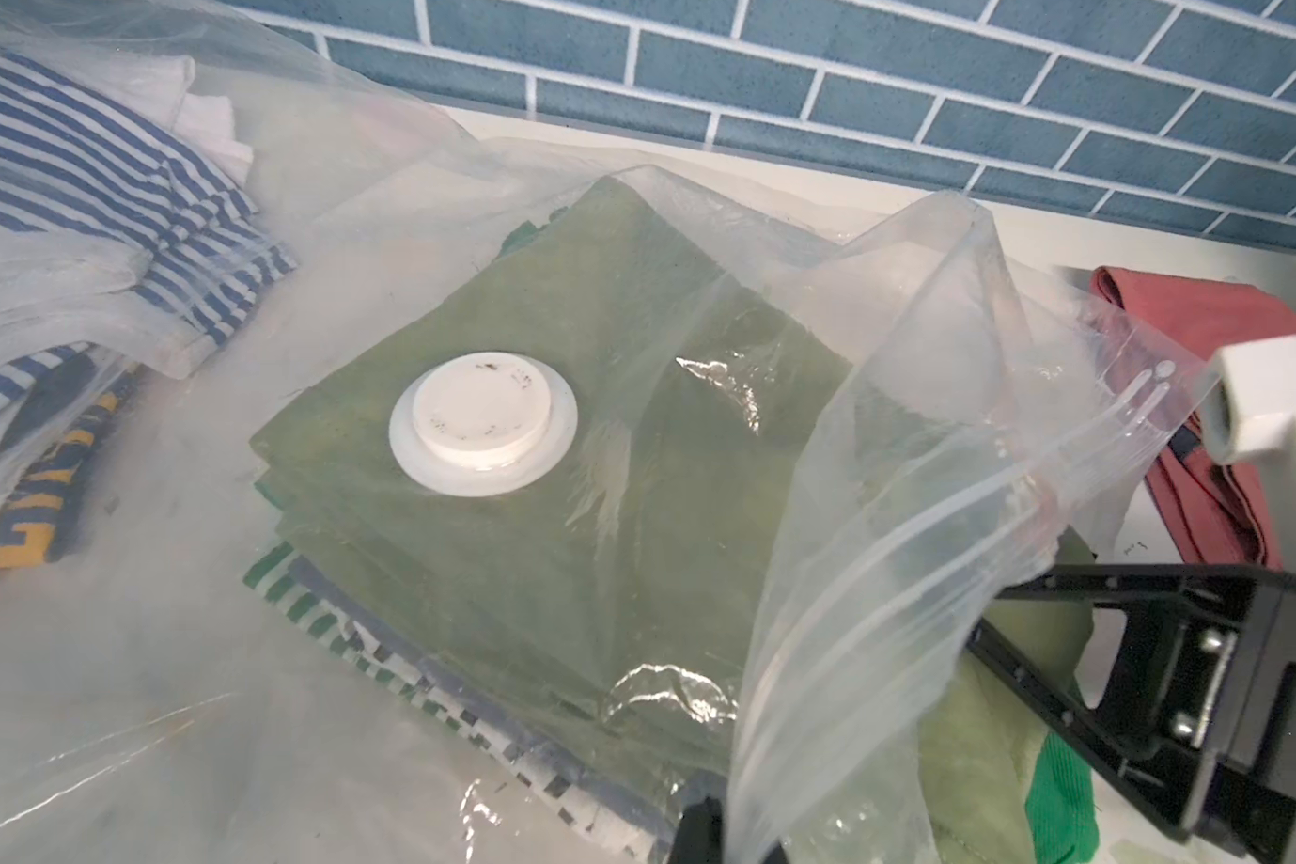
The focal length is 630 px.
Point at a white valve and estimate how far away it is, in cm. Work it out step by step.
Location: (480, 422)
Endpoints: (388, 438), (577, 411)
Apparent size = sqrt((577 - 388)^2 + (438 - 411)^2) = 191 px
Physical size: about 6.5 cm
Depth = focal length * physical size / apparent size = 630 * 6.5 / 191 = 21.4 cm
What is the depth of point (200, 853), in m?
0.193
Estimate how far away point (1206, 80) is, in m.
0.450
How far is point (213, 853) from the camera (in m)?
0.194
